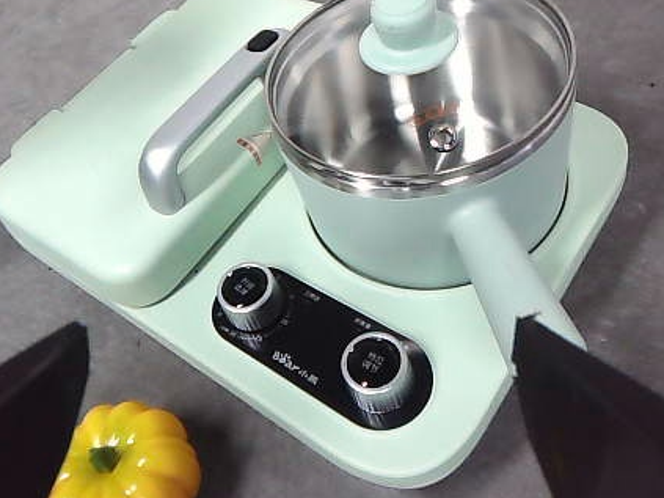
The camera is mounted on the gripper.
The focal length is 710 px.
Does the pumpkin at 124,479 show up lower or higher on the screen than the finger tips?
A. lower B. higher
A
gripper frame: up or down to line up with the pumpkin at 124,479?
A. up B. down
B
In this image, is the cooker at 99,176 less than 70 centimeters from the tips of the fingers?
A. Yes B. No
A
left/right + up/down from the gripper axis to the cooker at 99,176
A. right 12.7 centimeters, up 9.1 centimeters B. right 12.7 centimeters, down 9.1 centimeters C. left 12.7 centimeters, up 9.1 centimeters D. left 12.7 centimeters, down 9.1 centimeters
D
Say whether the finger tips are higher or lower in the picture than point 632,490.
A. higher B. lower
A
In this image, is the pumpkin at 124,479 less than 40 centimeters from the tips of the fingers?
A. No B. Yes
B
